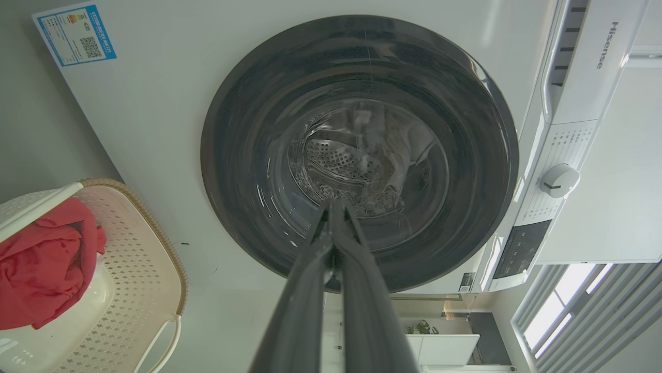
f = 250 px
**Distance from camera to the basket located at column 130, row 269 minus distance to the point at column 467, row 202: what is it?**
5.8 cm farther.

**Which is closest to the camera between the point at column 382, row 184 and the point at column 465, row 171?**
the point at column 465, row 171

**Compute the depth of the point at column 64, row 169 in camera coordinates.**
Somewhere near 39.4 cm.

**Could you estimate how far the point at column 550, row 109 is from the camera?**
33.5 cm, roughly.

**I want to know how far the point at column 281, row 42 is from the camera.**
About 30.9 cm from the camera.

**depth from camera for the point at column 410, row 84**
I'd estimate 31.6 cm.

